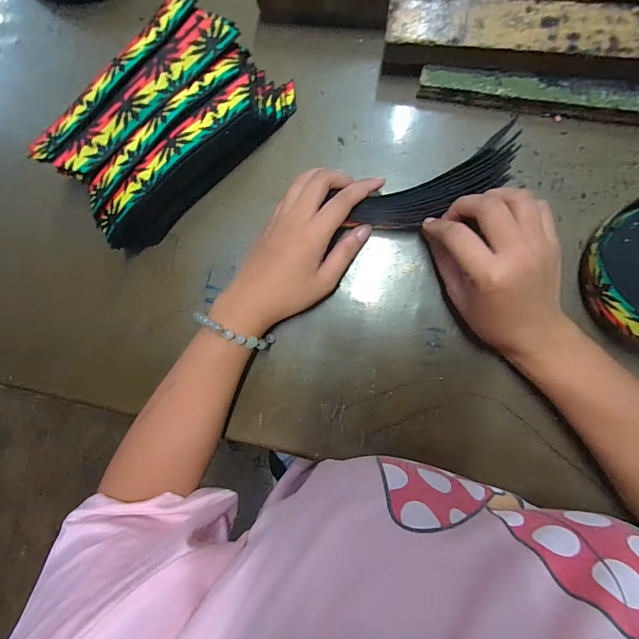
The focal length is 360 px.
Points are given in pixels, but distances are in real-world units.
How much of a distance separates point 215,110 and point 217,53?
45 mm

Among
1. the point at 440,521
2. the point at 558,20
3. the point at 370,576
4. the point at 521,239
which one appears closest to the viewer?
the point at 370,576

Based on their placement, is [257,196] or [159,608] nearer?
[159,608]

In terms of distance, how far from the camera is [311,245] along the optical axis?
0.895 ft

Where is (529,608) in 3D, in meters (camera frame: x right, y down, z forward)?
(0.094, 0.130, 0.165)

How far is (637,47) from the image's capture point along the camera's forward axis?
0.261 m

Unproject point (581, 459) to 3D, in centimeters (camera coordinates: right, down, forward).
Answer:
(21.5, 11.5, 30.1)

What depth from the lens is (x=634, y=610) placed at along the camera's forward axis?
0.166m

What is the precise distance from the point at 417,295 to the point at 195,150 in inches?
8.64

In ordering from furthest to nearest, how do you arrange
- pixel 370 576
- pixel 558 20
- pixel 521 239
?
pixel 558 20, pixel 521 239, pixel 370 576

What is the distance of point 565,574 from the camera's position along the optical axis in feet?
0.600

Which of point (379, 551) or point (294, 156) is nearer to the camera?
point (379, 551)

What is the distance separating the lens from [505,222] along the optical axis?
0.783ft

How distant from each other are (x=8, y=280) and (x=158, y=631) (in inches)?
20.64

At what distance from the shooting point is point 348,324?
323 millimetres

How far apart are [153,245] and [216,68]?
159mm

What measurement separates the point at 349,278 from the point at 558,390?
181 millimetres

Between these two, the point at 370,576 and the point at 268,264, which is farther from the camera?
the point at 268,264

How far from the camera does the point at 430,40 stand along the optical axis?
0.905 feet

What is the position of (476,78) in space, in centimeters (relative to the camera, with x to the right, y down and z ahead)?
(12.8, -19.7, 29.4)

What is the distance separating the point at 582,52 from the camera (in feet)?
0.869

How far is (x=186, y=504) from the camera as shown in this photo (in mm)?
278

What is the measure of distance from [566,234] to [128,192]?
364mm
